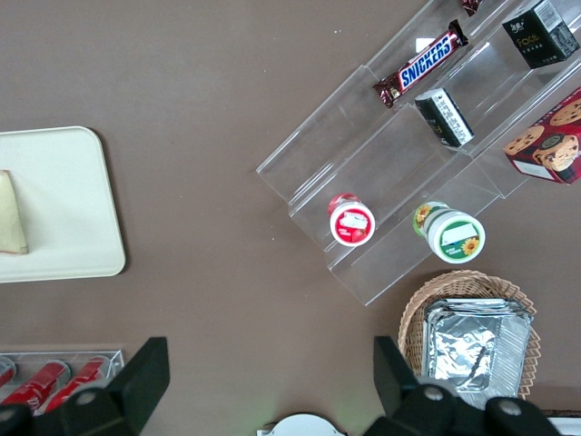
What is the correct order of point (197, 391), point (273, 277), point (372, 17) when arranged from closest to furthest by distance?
point (372, 17) < point (273, 277) < point (197, 391)

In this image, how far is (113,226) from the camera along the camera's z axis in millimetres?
622

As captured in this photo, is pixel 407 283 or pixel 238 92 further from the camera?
pixel 407 283

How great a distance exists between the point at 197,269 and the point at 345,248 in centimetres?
26.6

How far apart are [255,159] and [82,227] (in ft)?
1.066

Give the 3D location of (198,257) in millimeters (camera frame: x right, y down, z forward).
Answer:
(-172, 74, 634)

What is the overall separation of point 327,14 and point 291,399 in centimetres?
68.0

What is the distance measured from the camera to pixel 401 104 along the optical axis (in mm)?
543

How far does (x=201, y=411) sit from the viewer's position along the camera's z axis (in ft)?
2.380

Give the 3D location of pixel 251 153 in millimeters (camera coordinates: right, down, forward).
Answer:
(-73, -100, 585)

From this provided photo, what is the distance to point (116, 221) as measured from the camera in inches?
24.37

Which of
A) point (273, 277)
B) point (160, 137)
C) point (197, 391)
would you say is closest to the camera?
point (160, 137)

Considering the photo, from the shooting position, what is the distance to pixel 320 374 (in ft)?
2.266

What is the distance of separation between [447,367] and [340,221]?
1.280ft

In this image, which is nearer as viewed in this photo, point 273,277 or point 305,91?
point 305,91

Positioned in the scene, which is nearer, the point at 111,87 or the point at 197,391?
the point at 111,87

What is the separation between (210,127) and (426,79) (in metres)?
0.337

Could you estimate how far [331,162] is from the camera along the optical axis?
58.2cm

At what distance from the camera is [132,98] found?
0.568 m

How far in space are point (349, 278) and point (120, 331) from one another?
17.33 inches

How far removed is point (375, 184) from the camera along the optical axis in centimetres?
59.6

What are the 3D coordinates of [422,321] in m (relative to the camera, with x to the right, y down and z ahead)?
(0.220, 0.185, 0.630)

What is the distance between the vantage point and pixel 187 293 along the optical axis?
25.77 inches
